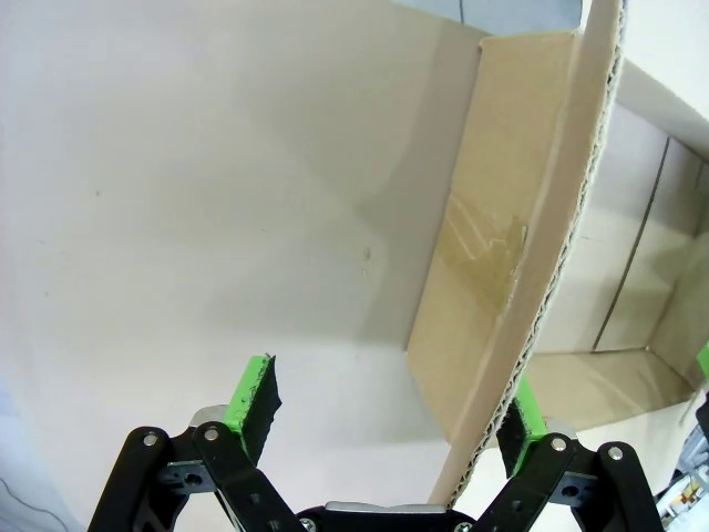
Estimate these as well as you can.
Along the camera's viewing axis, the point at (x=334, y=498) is 41 centimetres out.
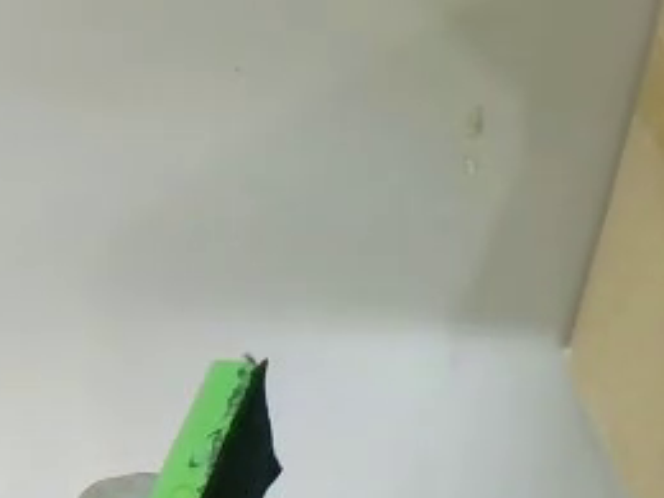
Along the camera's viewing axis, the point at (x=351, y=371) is 32 centimetres out.
